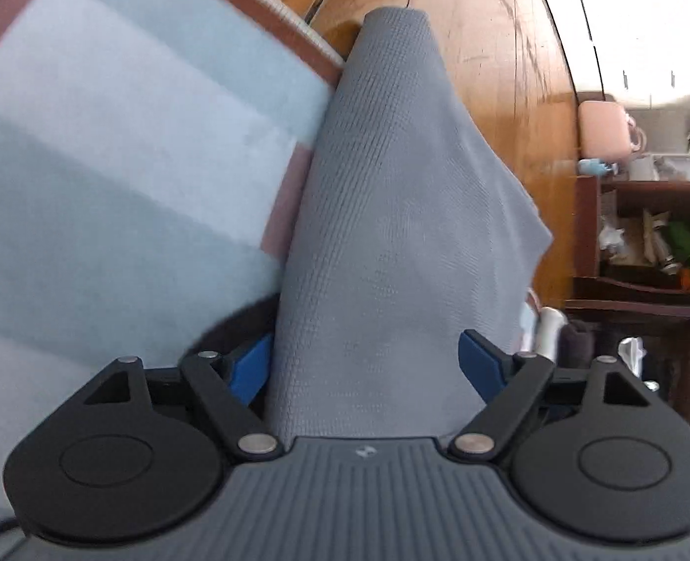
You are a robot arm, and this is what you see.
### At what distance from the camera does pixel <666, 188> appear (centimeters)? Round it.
86 cm

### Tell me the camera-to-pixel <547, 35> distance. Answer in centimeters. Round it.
75 cm

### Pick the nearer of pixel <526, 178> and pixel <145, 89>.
pixel <145, 89>

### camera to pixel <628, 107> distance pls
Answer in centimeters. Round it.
108 cm

